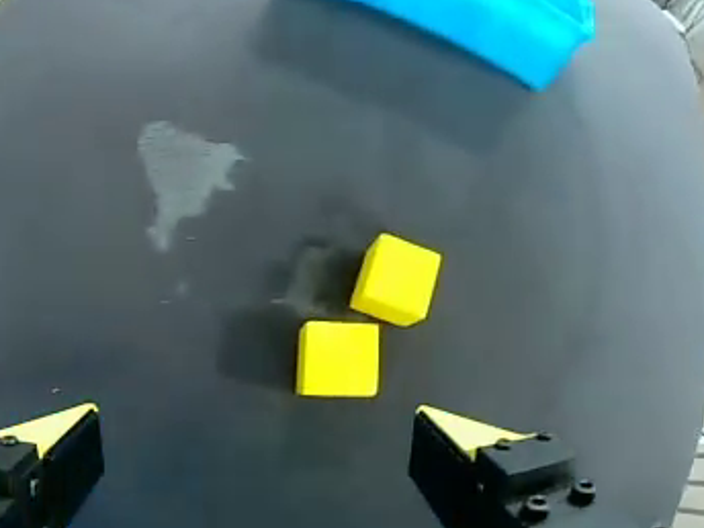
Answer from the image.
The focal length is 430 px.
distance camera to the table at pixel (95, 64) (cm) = 21.8
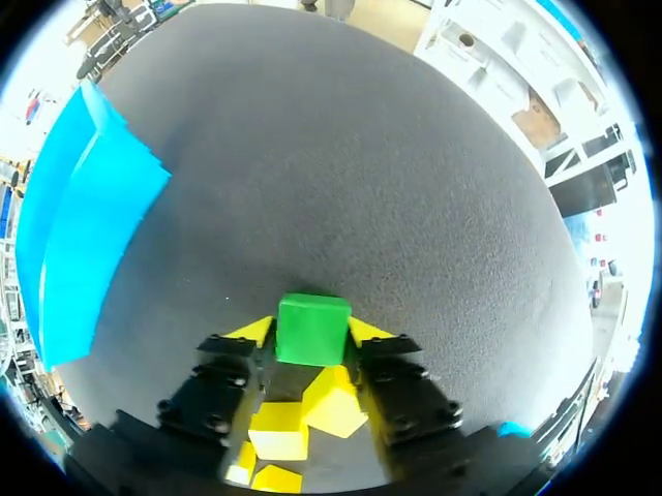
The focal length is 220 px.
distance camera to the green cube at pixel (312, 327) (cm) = 8.6
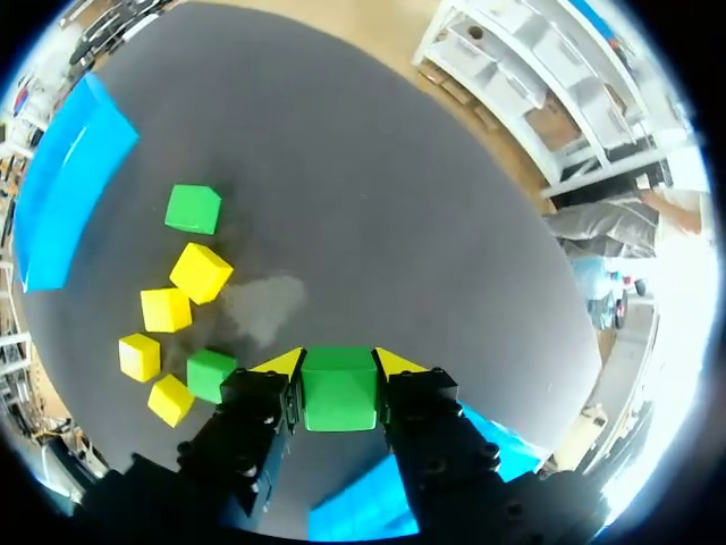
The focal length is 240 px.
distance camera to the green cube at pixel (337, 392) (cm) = 8.7
